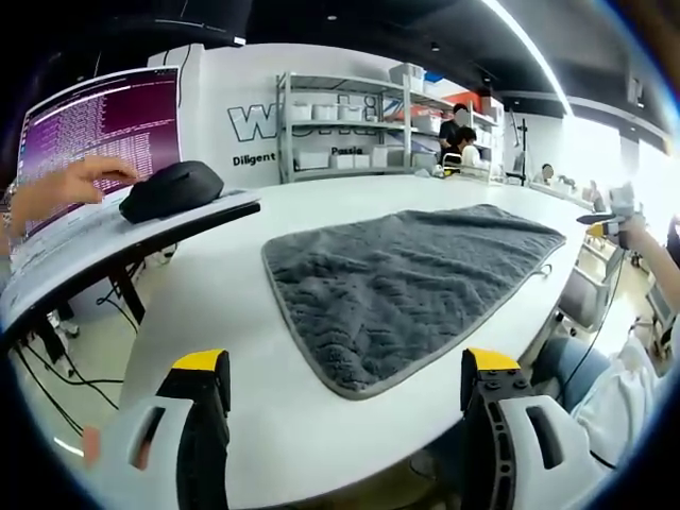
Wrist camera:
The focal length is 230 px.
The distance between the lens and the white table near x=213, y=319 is 20.8 centimetres.
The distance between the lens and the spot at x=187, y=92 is 158.6 centimetres.
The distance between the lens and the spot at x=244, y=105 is 210.2 centimetres.
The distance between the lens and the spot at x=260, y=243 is 39.7 centimetres.
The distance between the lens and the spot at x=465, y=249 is 33.4 centimetres.
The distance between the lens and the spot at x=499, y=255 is 31.2 centimetres.
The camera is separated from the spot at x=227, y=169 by 234.2 centimetres.
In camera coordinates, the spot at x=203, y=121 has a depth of 192.7 centimetres.
